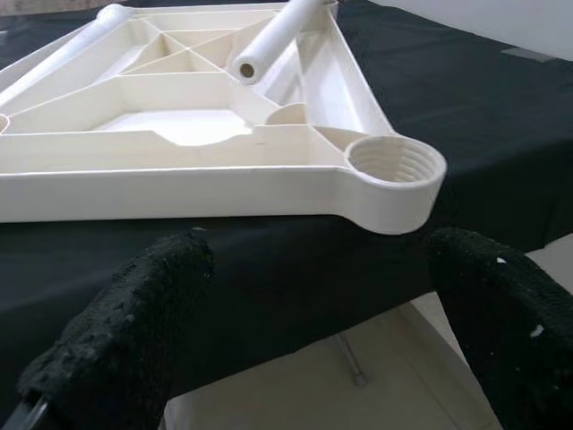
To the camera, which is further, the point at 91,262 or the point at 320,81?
the point at 320,81

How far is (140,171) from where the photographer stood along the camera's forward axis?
0.18 meters

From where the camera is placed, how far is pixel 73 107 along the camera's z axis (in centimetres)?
27.0

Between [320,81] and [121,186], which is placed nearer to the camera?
[121,186]

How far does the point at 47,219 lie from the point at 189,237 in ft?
0.48

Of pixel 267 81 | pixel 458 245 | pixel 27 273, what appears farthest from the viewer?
pixel 267 81

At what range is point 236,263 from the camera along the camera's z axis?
0.19 m

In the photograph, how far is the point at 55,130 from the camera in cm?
25.9

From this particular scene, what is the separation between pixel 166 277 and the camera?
7.6 centimetres

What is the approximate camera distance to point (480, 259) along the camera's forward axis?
0.08 m

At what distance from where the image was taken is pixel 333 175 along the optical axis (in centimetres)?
18.5

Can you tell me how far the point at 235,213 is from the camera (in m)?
0.20

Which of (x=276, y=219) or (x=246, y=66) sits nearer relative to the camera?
(x=276, y=219)

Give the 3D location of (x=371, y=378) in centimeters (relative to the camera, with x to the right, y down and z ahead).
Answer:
(19.3, 39.4, 86.4)

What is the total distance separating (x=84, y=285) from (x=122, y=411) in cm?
13.7

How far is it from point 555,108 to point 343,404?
2.419 ft

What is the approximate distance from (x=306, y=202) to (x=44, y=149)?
161 mm

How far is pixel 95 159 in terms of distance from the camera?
214mm

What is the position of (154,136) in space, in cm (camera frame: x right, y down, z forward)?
(-8.1, -4.6, 21.5)

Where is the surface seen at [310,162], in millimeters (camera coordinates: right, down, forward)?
(13, -32, 229)

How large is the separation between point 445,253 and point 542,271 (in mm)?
23

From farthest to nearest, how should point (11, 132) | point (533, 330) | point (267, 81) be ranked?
1. point (267, 81)
2. point (11, 132)
3. point (533, 330)

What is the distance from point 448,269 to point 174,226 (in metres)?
0.16
